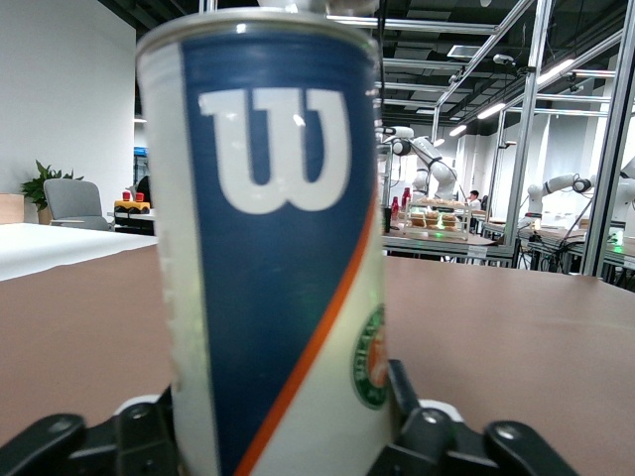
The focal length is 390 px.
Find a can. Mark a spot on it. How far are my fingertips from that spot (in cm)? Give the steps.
Where the fingertips would meet: pixel (296, 387), depth ~ 16.4 cm
Can: pixel (256, 94), depth ~ 8.0 cm
Forward = object depth - fingertip depth = 8.0 - 16.4 = -8.4 cm
Right of the fingertips ~ -0.3 cm
Down from the fingertips ~ -9.3 cm
Distance = sqrt(forward**2 + right**2 + down**2) = sqrt((-8.4)**2 + (-0.3)**2 + (-9.3)**2) = 12.5 cm
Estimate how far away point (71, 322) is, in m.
0.449
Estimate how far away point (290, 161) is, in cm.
8.3
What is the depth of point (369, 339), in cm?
9.7
